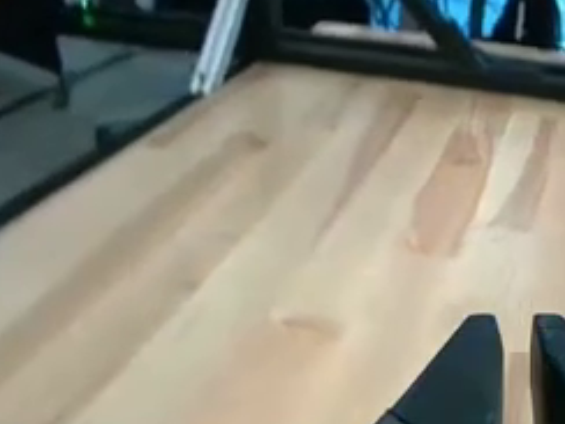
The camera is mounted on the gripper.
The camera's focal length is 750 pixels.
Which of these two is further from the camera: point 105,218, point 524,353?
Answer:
Point 105,218
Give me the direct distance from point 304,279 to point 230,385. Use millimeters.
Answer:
About 95 millimetres
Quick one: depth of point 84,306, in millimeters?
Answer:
About 427 millimetres
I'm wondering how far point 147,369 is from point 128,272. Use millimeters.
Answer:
About 90 millimetres
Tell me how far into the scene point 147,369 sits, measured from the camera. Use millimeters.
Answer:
About 379 millimetres
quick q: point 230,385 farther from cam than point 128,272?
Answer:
Nope
